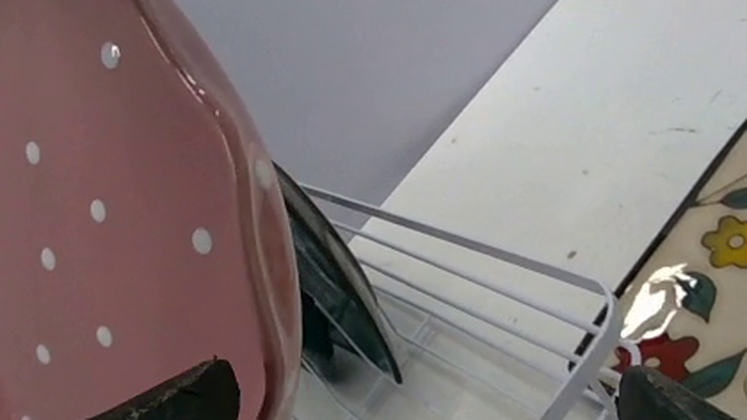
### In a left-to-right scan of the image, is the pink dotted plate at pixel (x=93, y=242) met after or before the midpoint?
before

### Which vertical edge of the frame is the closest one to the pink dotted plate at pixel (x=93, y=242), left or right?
left

